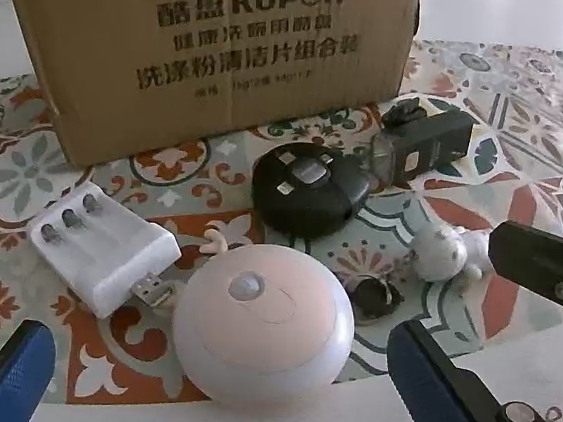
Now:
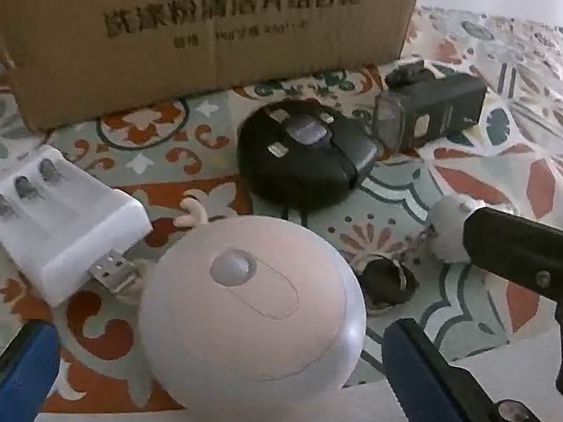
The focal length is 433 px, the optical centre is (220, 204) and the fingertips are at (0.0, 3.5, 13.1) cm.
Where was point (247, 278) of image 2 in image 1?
[257, 294]
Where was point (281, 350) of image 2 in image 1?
[282, 352]
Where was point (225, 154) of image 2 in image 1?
[242, 189]
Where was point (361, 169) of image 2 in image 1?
[356, 202]
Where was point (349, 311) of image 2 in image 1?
[339, 321]
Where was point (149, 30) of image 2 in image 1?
[175, 82]
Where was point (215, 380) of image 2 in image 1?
[231, 376]
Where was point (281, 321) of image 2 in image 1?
[284, 329]
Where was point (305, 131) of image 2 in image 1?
[307, 172]
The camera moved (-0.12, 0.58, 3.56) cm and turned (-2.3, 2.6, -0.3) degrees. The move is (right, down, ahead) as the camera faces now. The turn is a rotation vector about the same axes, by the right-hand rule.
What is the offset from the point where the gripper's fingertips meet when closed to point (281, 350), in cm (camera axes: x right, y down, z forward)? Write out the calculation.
In image 1: (282, 352)
Lens distortion: too large to triangulate
Depth ≈ 11.5 cm
Right of the camera ≈ 1.7 cm
Down from the camera ≈ 4.1 cm
From the fingertips = (right, down, depth) - fingertips = (1.7, 4.1, 11.5) - (0.0, 3.5, 13.1) = (1.7, 0.6, -1.6) cm
Between the fingers? yes
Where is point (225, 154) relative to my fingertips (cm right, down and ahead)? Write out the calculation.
In image 1: (242, 189)
Lens distortion: small
With the camera's turn undone = (242, 189) rotated by (2.3, -2.6, 0.3) degrees = (222, 172)
Shift in y = 172 - 154 = 18 px
Pixels from centre = 172 - 204 = -32 px
Depth = (focal length * move down - pixels from centre * move ahead) / shift = (433 * 0.58 - (-32) * 3.56) / 18 = (251.14 - (-113.92)) / 18 = 365.06 / 18 = 20.3 cm
Right of the camera = (x - centre x) * depth / focal length = (225 - 220) * 20.3 / 433 = 0.2 cm
Down from the camera = (y - centre y) * depth / focal length = (154 - 204) * 20.3 / 433 = -2.3 cm
From the fingertips = (right, down, depth) - fingertips = (0.2, -2.3, 20.3) - (0.0, 3.5, 13.1) = (0.2, -5.8, 7.2) cm
Between the fingers? no
